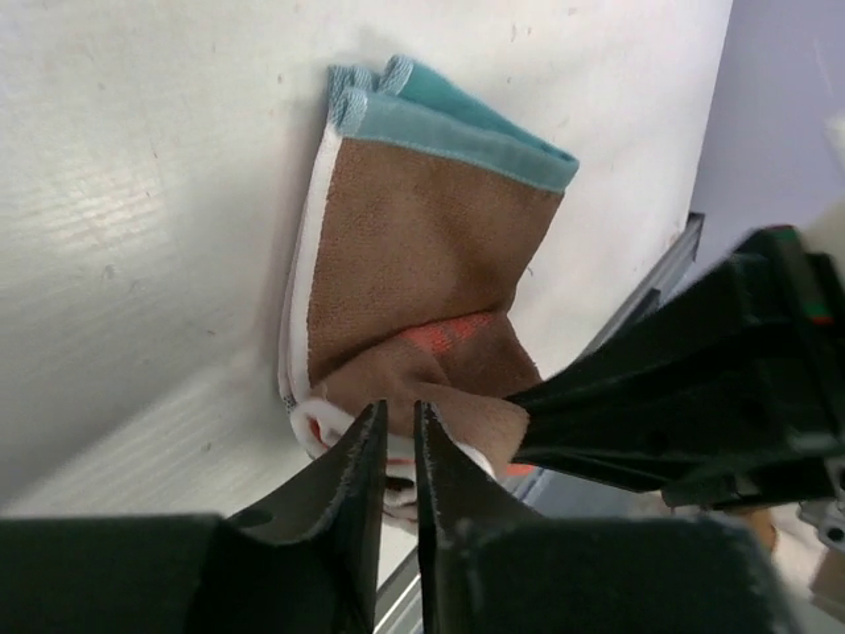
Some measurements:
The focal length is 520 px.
Along the camera's viewing axis, the towel near 436,197 is 0.201 m out.
Taken left-right from the claw, the towel near 436,197 is located 0.011 m right.
